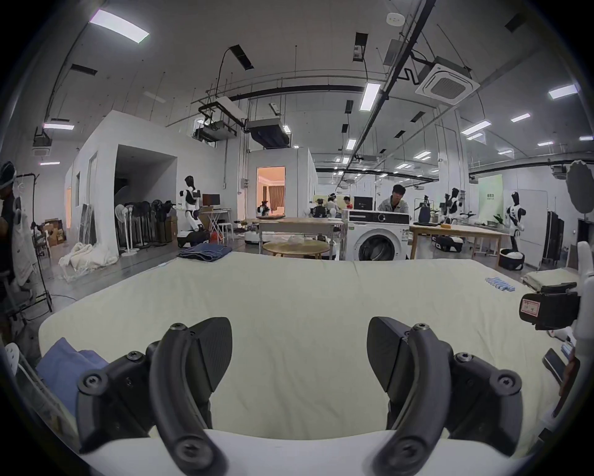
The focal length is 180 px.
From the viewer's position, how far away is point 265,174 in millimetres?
6419

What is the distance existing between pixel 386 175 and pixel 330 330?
8.695 m

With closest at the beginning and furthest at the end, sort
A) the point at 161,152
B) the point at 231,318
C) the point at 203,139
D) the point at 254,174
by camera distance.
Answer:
the point at 231,318 → the point at 161,152 → the point at 203,139 → the point at 254,174

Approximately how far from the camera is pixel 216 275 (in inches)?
27.58

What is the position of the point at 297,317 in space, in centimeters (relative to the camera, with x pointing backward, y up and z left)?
(-46.0, -22.1, 0.0)

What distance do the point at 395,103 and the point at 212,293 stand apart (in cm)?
807.2

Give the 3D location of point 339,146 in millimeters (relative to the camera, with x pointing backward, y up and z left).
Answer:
(-7928, 4636, -2121)

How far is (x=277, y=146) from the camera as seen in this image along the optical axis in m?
5.872

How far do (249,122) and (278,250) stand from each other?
193.12 inches

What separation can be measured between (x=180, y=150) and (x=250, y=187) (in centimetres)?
298.3

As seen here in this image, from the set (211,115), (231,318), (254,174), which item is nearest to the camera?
(231,318)

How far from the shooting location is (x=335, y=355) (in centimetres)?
32.0

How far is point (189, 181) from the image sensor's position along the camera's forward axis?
315.2 cm

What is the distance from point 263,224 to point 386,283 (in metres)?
1.289

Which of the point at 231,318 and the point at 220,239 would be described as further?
the point at 220,239

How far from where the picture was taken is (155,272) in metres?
0.625

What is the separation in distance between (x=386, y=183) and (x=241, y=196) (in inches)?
253.47

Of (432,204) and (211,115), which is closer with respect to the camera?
(211,115)

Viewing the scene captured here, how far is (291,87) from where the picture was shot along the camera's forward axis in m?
3.062

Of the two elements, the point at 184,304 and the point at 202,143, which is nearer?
the point at 184,304

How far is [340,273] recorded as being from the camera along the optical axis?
2.587 feet

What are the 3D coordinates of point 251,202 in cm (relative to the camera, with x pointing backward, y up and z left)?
(-646.8, 136.7, 173.2)

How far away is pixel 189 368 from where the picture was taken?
0.221 ft
